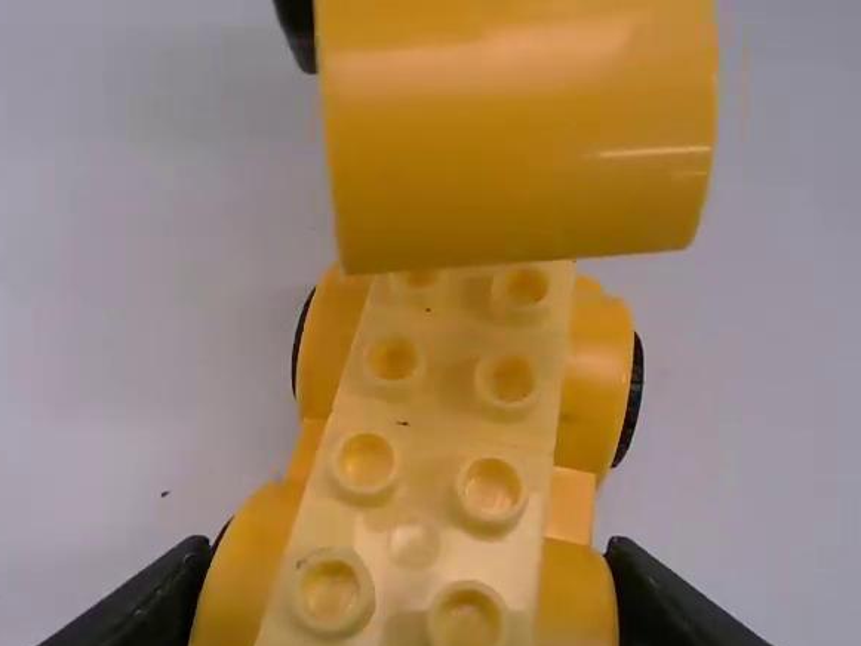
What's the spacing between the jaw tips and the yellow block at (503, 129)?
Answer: ~7.2 cm.
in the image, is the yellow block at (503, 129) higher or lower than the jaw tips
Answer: Higher.
